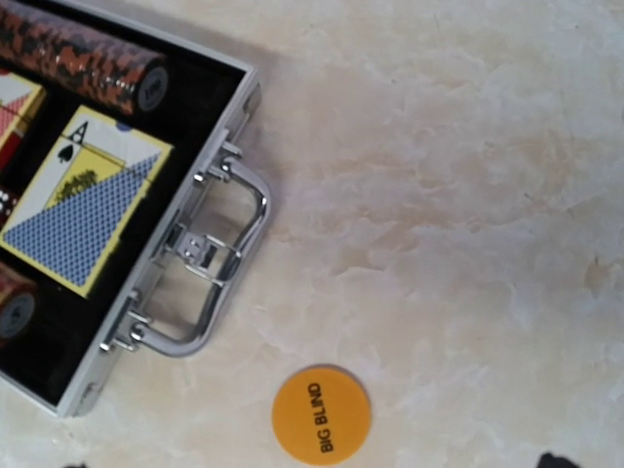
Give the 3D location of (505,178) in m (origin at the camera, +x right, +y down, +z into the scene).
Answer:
(0.116, -0.032, 0.279)

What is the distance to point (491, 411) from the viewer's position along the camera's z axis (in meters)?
0.24

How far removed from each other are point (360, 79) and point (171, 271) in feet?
0.53

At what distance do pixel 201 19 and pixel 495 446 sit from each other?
1.023 feet

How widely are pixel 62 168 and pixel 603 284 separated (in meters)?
0.31

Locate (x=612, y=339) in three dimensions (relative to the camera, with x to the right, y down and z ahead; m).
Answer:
(0.173, 0.060, 0.252)

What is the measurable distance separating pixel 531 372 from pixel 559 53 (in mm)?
212

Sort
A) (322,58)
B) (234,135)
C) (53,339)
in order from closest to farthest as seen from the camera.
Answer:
(53,339) → (234,135) → (322,58)

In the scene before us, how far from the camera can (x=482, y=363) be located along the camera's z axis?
0.25 m

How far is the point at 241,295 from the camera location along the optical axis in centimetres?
25.9

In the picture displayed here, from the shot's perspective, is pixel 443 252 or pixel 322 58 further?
pixel 322 58

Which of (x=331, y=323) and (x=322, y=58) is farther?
(x=322, y=58)

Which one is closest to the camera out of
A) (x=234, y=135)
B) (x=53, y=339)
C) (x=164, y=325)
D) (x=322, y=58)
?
(x=53, y=339)

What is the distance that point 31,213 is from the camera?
24.3 cm

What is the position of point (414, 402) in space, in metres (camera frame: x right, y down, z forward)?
(0.055, 0.086, 0.244)

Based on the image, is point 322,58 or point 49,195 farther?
point 322,58

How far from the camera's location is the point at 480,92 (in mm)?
295

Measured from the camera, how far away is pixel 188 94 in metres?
0.27

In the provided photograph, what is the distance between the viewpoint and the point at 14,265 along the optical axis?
0.24m

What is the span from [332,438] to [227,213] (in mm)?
132

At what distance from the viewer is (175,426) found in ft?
0.79

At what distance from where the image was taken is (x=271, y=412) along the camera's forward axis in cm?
24.2

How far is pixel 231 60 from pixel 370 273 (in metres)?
0.14
